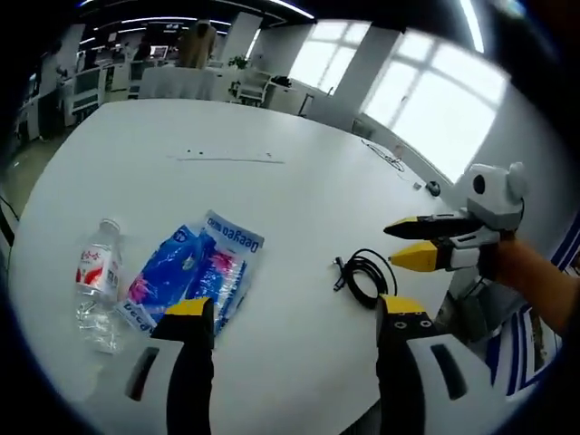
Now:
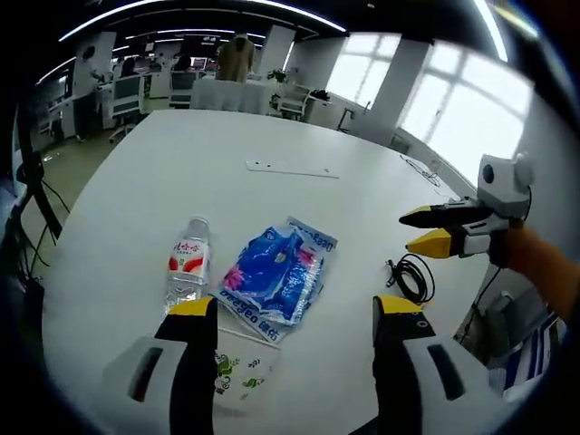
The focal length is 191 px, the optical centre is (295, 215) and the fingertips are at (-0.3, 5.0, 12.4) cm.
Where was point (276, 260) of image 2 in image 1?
[184, 267]
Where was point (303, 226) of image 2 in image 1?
[223, 222]
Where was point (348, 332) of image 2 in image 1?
[283, 345]
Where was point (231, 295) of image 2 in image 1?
[133, 310]
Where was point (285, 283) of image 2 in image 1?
[190, 295]
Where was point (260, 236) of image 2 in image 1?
[170, 237]
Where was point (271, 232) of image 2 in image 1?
[182, 232]
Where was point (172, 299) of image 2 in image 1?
[79, 314]
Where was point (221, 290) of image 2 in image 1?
[125, 303]
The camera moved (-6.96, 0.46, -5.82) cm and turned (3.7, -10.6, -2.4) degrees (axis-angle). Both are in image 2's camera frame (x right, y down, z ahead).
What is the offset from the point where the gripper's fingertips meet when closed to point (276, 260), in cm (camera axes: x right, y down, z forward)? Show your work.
In image 1: (184, 267)
Lens distortion: too large to triangulate
Estimated depth ≈ 26.4 cm
Right of the camera = (x - centre x) * depth / focal length = (276 - 295) * 26.4 / 191 = -2.6 cm
Down from the camera = (y - centre y) * depth / focal length = (260 - 215) * 26.4 / 191 = 6.2 cm
Offset = (right, down, depth) - fingertips = (-2.6, 6.2, 26.4) - (-0.3, 5.0, 12.4) = (-2.3, 1.2, 14.0) cm
Would closing now pinch that exact spot? no
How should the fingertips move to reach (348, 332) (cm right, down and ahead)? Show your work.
In image 1: (283, 345)
Lens distortion: too large to triangulate
Estimated depth ≈ 23.6 cm
Right of the camera ≈ 7.9 cm
Down from the camera ≈ 17.2 cm
Offset = (right, down, depth) - fingertips = (7.9, 17.2, 23.6) - (-0.3, 5.0, 12.4) = (8.2, 12.2, 11.2) cm
Would closing now pinch that exact spot? no
